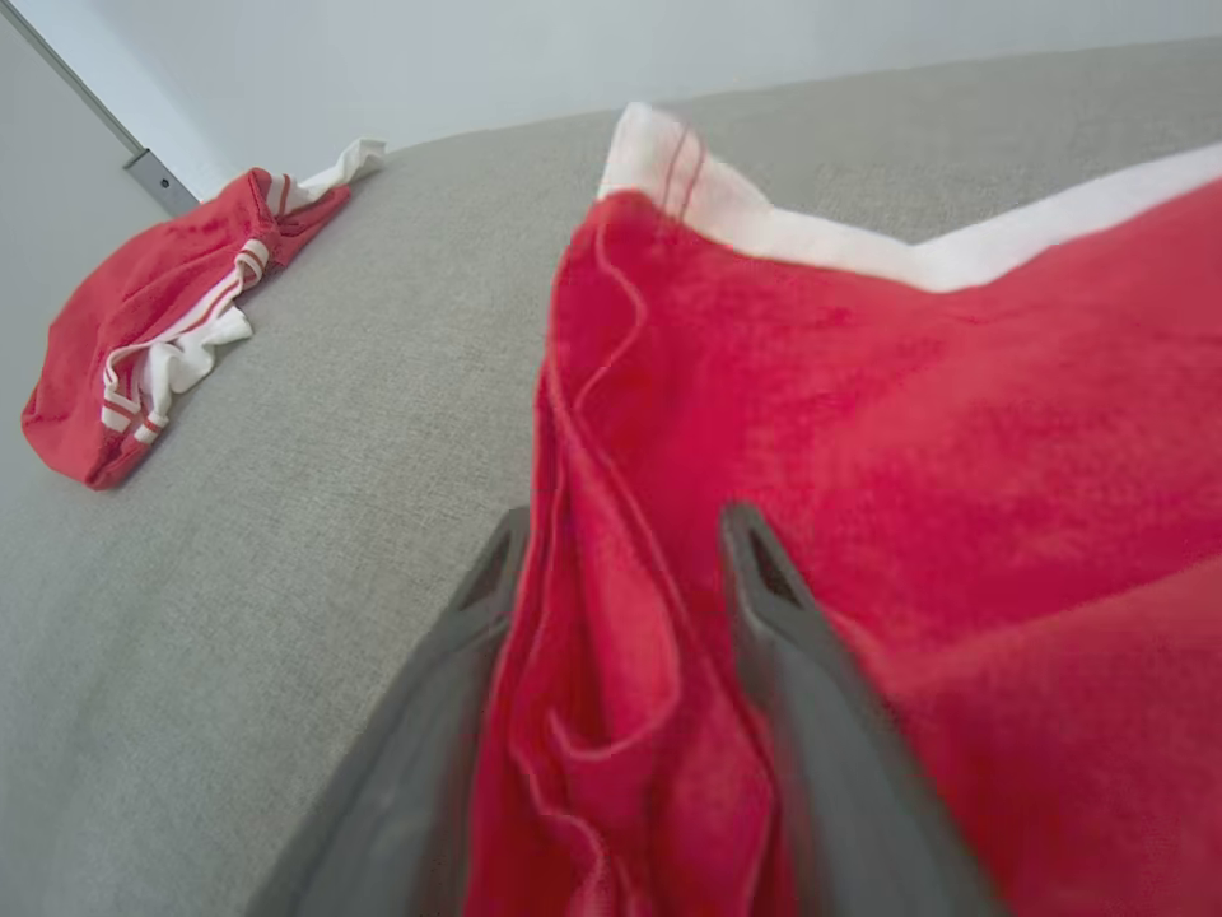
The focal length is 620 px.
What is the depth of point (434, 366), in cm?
23.5
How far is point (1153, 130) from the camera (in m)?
0.17
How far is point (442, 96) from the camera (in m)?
0.63
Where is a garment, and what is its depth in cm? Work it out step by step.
Position in the image: (150, 313)
Opposite edges: (40, 454), (281, 175)
Size in pixels = √((281 - 40)² + (454 - 175)²) = 369 px
Physical size ≈ 21.7 cm
Depth = focal length × physical size / size in pixels = 620 × 21.7 / 369 = 36.5 cm
